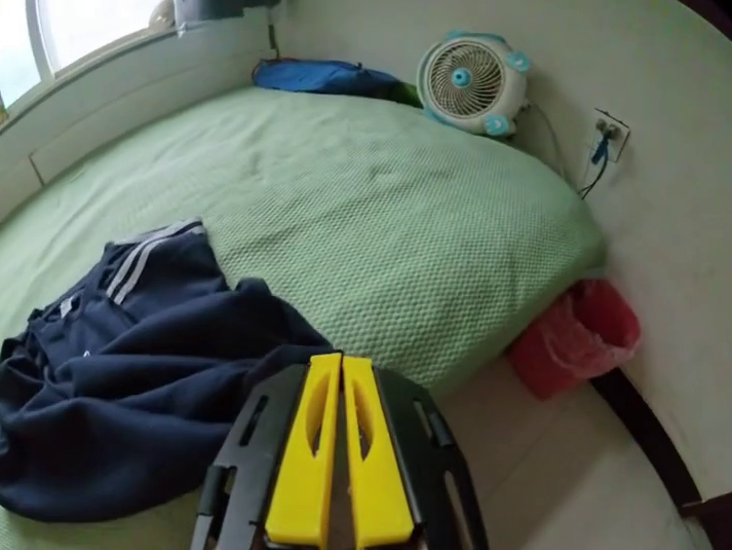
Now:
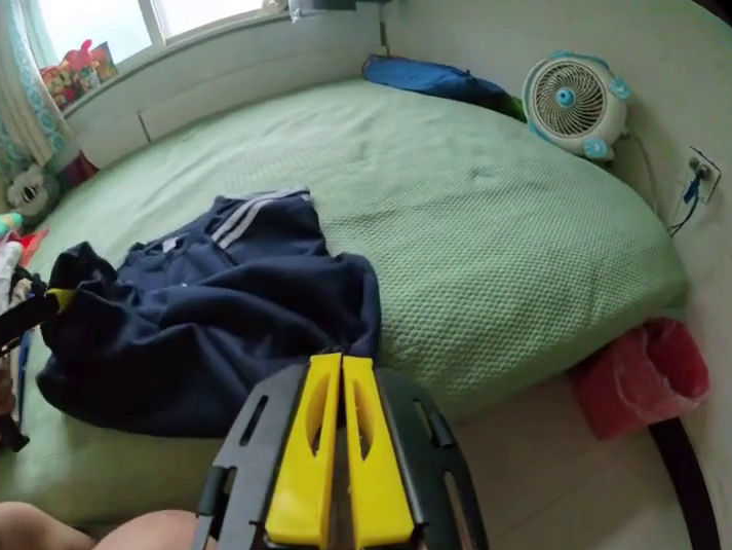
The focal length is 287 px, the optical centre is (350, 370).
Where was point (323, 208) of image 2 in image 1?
[218, 237]
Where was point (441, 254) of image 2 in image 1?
[351, 268]
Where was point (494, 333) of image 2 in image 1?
[419, 343]
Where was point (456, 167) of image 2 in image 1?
[354, 167]
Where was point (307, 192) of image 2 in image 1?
[199, 223]
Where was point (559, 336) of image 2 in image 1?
[486, 329]
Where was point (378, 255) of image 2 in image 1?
[284, 281]
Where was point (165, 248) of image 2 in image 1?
[63, 311]
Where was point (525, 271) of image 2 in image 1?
[441, 270]
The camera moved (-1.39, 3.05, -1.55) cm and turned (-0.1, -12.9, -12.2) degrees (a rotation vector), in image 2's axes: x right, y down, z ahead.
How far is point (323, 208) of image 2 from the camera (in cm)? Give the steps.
In image 1: (218, 237)
Lens distortion: too large to triangulate
Depth by eye ~ 34.3 cm
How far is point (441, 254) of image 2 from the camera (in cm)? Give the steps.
In image 1: (351, 268)
Lens distortion: too large to triangulate
Depth by eye ~ 29.6 cm
